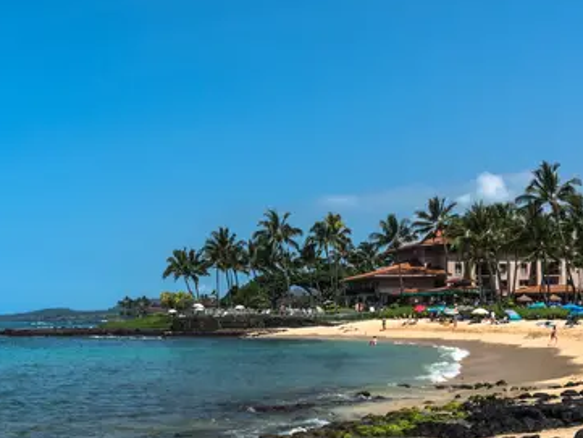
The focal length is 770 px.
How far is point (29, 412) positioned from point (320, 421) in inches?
380

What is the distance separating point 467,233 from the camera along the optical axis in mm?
76987

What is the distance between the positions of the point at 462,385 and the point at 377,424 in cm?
938

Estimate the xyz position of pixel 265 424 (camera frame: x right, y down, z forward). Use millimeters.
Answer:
(-702, 5549, 20569)

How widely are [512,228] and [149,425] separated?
62371mm

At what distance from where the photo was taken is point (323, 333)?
79112 mm

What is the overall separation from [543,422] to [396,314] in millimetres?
62749

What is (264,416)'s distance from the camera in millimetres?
22275

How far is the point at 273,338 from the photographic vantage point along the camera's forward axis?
7916 cm

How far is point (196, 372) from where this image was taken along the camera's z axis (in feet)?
130

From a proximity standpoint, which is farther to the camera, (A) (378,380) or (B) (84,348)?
(B) (84,348)

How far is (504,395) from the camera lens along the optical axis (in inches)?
923

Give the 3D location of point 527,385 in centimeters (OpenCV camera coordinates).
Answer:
(806, 572, 2634)

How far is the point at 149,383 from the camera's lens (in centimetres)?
3318

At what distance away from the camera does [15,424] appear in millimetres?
21396

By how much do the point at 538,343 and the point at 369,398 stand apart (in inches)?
1059

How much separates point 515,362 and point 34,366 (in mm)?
28337

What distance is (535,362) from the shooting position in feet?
119

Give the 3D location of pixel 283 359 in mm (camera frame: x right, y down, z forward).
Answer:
(-515, 8776, 47662)
